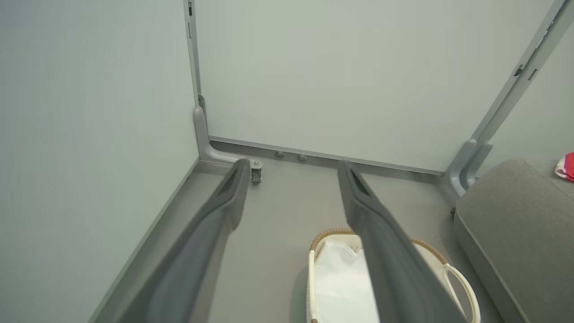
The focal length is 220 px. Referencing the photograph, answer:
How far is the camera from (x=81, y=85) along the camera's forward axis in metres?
0.286

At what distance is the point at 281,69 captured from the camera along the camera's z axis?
0.689 m

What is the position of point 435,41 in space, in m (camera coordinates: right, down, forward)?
(0.425, -0.370, 0.613)

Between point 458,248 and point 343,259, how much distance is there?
439 mm

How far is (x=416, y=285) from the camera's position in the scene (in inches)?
2.33

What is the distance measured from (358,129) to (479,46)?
0.417m

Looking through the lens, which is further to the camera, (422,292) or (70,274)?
(70,274)

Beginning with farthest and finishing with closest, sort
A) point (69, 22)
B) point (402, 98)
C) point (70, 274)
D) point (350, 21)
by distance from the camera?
point (402, 98)
point (350, 21)
point (70, 274)
point (69, 22)

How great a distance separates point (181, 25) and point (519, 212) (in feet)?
2.964

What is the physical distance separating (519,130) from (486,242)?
51.2 cm

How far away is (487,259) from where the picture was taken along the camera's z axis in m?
0.525

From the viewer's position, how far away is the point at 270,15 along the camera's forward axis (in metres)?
0.606

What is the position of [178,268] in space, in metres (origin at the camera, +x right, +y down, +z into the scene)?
(-0.032, 0.029, 0.062)

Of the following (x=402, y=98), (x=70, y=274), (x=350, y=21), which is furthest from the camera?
(x=402, y=98)

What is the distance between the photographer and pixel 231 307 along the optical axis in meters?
0.483

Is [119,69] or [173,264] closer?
[173,264]

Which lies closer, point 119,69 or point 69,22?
point 69,22

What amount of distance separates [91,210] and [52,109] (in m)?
0.163

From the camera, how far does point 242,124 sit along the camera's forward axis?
0.810 metres

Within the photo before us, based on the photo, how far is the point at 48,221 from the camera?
263 millimetres

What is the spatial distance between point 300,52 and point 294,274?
2.084 feet

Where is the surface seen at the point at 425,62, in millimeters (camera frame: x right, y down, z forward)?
(418, -323, 649)

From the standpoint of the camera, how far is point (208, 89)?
742mm
